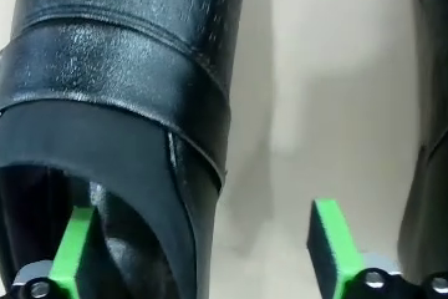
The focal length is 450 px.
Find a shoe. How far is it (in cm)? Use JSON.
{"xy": [106, 99], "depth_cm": 11.2}
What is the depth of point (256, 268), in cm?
20.7
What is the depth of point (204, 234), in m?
0.12
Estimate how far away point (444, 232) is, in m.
0.12
